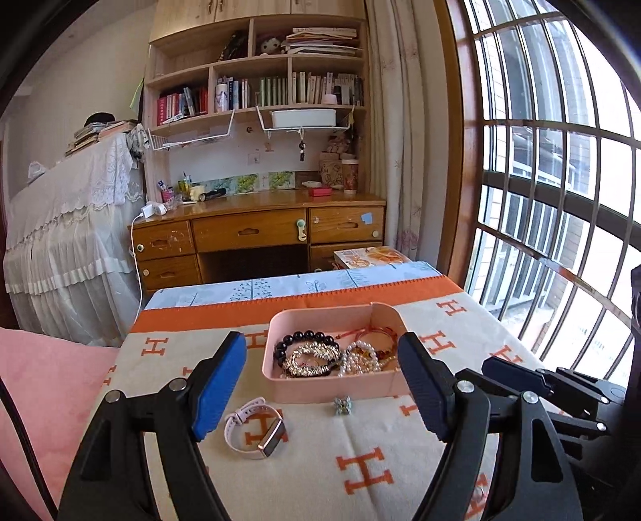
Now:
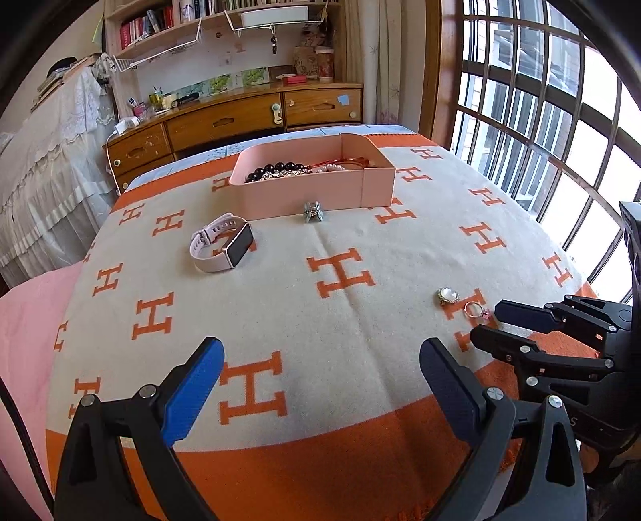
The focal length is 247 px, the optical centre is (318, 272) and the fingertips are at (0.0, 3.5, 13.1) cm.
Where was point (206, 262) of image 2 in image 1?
[241, 452]
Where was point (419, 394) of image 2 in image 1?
out of view
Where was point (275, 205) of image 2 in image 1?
[306, 396]
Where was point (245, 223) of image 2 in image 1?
[279, 418]
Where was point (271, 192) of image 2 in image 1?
[303, 387]
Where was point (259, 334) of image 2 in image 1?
out of view
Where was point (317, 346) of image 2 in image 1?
out of view
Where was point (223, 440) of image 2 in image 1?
out of view
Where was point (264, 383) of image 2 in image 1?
out of view
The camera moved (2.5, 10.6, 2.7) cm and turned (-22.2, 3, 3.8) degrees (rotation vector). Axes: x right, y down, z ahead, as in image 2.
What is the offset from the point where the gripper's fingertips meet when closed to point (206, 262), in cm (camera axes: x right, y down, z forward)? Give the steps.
In image 1: (241, 452)
Lens distortion: too large to triangulate
Depth: about 20.3 cm
Right of the camera: about -9.9 cm
Down from the camera: about -0.9 cm
Offset = (right, down, depth) - fingertips = (-9.9, -0.9, 20.3) - (0.0, 3.5, 13.1) = (-9.9, -4.4, 7.2) cm
Between the fingers? no
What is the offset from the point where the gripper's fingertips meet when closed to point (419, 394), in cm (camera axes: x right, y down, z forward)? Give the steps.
In image 1: out of view, so can't triangulate
Depth: about 13.5 cm
Right of the camera: about 6.4 cm
Down from the camera: about 7.9 cm
Offset = (right, down, depth) - fingertips = (6.4, 7.9, 13.5) - (0.0, 3.5, 13.1) = (6.4, 4.4, 0.4) cm
Between the fingers? no
